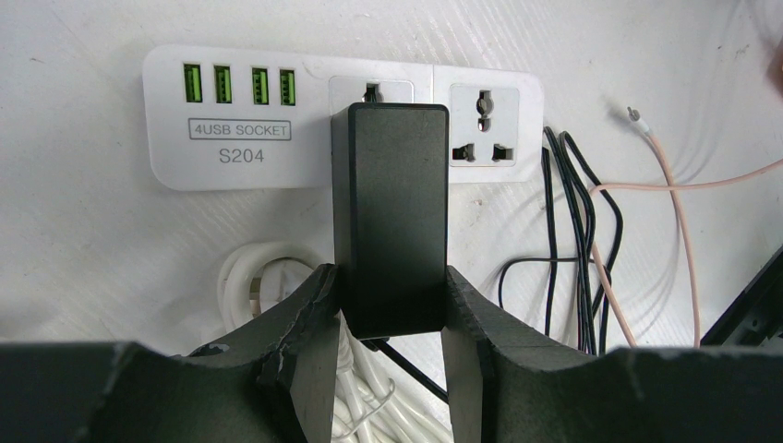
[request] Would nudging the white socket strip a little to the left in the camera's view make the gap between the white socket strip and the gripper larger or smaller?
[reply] Larger
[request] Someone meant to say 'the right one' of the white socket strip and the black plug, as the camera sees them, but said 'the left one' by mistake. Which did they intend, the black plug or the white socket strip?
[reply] The black plug
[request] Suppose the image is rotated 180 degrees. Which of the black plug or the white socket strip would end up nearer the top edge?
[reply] The black plug
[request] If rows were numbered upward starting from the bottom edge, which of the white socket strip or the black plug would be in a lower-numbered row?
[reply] The black plug
